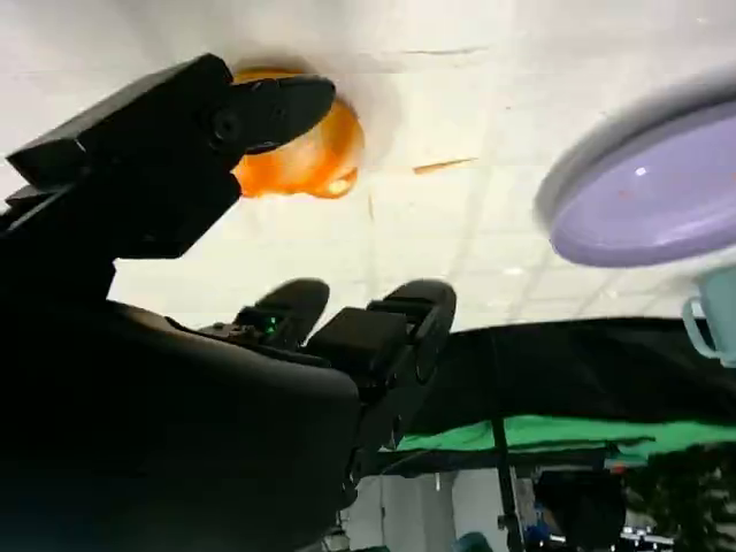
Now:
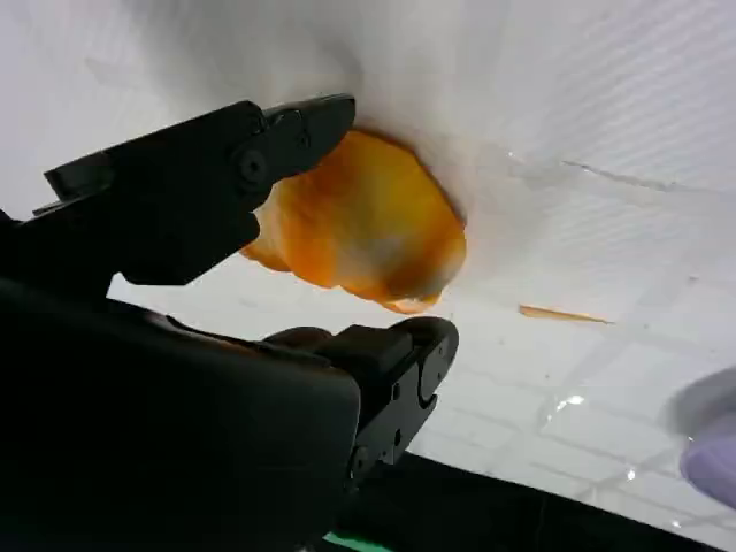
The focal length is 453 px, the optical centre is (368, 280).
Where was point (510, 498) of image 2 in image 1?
[466, 359]
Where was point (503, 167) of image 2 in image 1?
[369, 67]
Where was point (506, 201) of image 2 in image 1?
[379, 91]
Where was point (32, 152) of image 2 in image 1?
out of view
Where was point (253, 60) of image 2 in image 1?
[177, 37]
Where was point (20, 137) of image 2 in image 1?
out of view
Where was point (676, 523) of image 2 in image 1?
[578, 311]
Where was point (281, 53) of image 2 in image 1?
[198, 27]
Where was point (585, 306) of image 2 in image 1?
[455, 152]
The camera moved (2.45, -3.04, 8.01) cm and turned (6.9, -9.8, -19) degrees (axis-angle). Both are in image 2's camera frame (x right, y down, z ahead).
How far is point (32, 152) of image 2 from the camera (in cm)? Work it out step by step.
Same point in image 1: out of view, so can't triangulate
Estimated depth ≈ 25.2 cm
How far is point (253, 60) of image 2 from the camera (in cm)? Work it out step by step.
Same point in image 1: (177, 37)
Lens distortion: small
Without the rotation = (177, 37) rotated by (-6.9, 9.8, 19) degrees = (341, 79)
Shift in x = 341 - 253 = 88 px
Pixels from centre = 341 - 368 = -27 px
Depth = (focal length * move right - pixels from centre * move ahead) / shift = (453 * 2.45 - (-27) * 8.01) / 88 = (1109.85 - (-216.27)) / 88 = 1326.12 / 88 = 15.1 cm
